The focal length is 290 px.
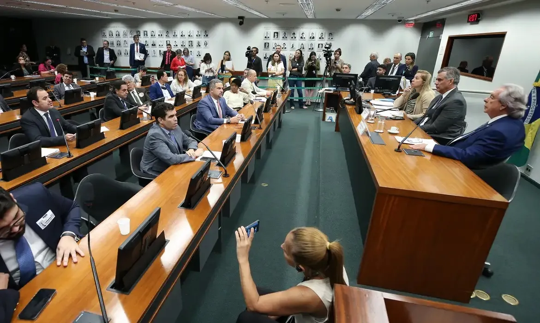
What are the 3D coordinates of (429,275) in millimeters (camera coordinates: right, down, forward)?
(1114, 792, 2023)

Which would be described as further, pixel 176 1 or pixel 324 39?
pixel 324 39

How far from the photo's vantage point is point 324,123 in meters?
6.59

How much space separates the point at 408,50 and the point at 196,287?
402 inches

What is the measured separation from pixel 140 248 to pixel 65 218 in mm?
734

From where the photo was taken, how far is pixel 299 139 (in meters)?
5.61

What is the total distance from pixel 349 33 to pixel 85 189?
9953mm

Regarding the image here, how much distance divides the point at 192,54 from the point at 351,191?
31.9ft

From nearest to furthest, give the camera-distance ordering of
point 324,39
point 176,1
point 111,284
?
point 111,284
point 176,1
point 324,39

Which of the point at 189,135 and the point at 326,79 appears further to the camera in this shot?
the point at 326,79

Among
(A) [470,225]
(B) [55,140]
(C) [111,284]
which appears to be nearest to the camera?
(C) [111,284]

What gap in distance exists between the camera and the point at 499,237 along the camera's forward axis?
113 inches

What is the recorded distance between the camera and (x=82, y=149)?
2.91 metres

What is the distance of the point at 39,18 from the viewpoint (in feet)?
40.7

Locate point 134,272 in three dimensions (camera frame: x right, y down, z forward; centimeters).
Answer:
(-60, 49, 128)

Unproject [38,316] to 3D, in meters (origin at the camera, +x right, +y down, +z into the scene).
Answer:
(-0.87, 0.58, 1.09)

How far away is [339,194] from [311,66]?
5.84 metres

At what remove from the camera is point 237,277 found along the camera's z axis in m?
2.29

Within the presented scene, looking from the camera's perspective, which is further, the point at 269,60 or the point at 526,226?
the point at 269,60

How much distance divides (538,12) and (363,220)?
4637 millimetres

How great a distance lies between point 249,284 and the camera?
1351 millimetres

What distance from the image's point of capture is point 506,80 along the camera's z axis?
199 inches

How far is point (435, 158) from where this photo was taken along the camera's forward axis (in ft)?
8.07
